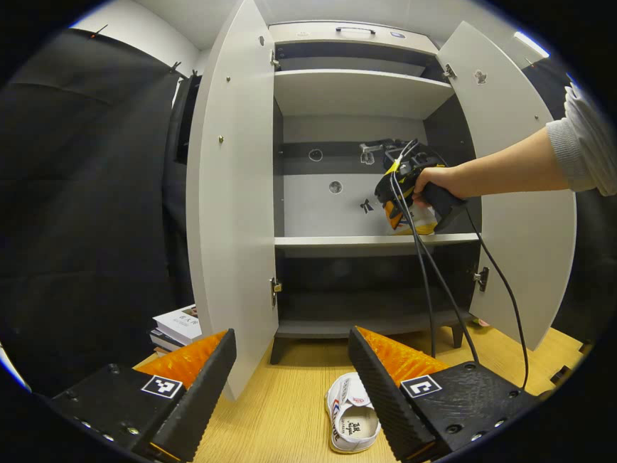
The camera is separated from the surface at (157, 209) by 741 mm.
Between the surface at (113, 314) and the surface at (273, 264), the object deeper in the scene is the surface at (113, 314).
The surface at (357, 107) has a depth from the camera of 584 mm.
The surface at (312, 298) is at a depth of 580 mm.
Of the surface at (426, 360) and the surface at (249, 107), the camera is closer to the surface at (426, 360).
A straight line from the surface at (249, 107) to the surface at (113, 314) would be 819 mm long.
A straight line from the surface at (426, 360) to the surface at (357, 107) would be 710 mm long.
